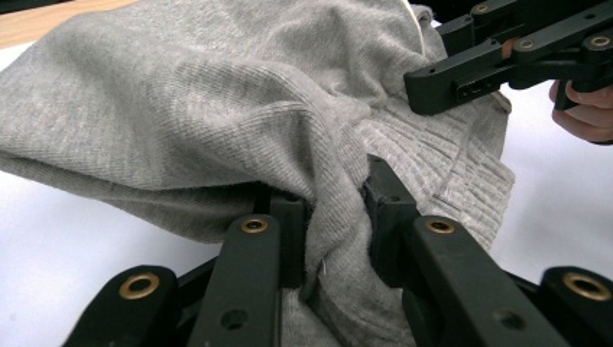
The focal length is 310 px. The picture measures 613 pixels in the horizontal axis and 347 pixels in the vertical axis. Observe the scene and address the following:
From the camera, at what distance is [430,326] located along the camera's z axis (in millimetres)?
63

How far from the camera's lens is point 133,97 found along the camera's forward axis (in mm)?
83

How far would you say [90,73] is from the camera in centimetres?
9.1

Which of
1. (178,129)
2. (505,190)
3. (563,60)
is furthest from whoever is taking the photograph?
(505,190)

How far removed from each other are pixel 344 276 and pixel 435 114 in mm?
103

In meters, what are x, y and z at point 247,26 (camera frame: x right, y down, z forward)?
(-0.024, -0.061, 0.129)

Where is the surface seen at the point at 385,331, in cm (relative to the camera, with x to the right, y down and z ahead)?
(2.0, 4.1, 8.0)

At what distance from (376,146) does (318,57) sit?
0.165 feet

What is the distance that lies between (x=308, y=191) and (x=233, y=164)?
0.83 inches

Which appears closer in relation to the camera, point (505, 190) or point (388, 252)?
point (388, 252)

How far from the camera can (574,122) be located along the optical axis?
0.196 m

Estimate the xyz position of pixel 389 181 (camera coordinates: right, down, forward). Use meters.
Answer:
(0.024, 0.002, 0.091)

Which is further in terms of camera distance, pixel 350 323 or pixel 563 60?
pixel 563 60

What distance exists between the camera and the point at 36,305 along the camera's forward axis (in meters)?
0.156

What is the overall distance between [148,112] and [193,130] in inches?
0.57

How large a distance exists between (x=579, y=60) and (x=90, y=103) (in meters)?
0.177

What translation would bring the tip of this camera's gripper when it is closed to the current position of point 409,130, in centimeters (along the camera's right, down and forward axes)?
(3.7, -2.7, 2.7)

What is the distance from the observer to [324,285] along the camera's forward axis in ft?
0.275

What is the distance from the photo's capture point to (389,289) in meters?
0.084

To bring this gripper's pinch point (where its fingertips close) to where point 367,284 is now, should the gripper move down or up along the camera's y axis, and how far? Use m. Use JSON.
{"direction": "down", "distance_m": 0.022}

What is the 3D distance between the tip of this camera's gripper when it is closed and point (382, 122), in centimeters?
4.3

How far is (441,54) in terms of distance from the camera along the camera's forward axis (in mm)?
156

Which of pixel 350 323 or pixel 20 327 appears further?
pixel 20 327

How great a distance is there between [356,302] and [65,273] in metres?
0.167

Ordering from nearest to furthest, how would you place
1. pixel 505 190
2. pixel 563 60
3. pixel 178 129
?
1. pixel 178 129
2. pixel 563 60
3. pixel 505 190

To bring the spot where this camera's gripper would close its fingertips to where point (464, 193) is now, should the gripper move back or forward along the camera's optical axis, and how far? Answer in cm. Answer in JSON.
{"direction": "forward", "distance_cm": 2.7}

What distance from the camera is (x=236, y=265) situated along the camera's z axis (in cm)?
6.1
